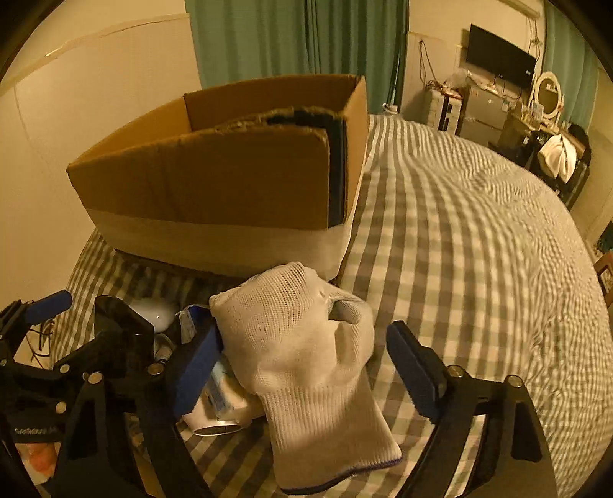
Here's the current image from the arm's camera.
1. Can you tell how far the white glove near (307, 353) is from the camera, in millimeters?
96mm
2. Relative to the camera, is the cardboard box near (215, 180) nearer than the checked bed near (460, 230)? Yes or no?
yes
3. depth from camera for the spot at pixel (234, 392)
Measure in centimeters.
9.9cm
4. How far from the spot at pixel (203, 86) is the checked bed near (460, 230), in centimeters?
114.8cm
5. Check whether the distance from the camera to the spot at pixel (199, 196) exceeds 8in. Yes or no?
no
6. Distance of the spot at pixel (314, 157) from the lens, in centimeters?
7.5cm
